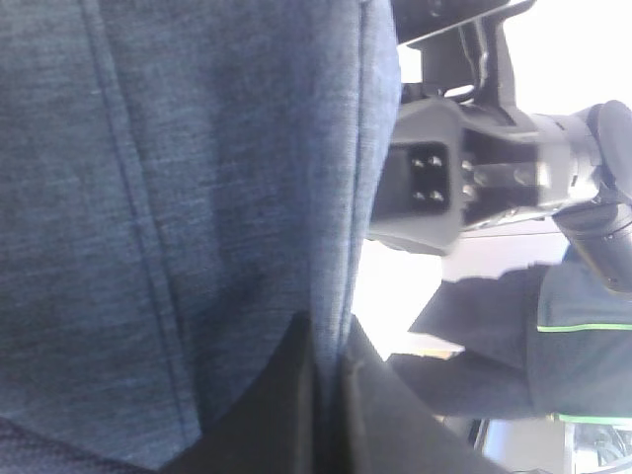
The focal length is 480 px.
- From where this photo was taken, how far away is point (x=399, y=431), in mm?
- 71 millimeters
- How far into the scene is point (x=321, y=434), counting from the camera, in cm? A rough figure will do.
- 9 centimeters
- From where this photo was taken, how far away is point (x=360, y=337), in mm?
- 102 millimeters
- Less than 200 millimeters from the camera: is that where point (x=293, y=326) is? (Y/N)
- Y
